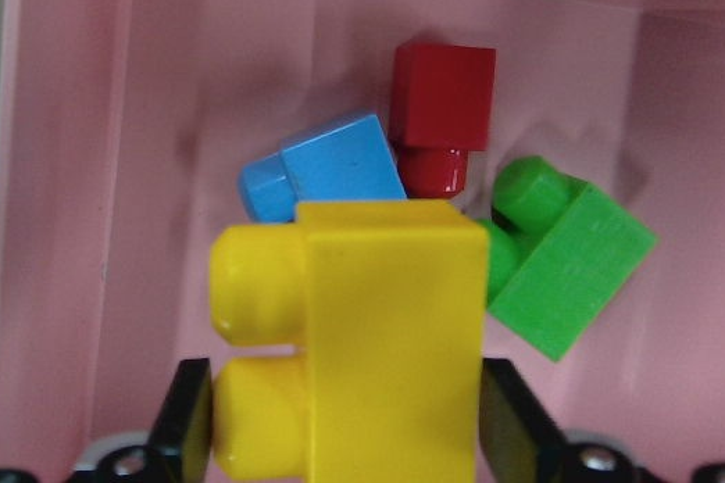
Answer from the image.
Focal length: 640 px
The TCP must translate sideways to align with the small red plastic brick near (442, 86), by 39 mm right.
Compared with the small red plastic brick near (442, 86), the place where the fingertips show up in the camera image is lower.
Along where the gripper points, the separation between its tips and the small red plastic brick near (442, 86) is 89 mm.
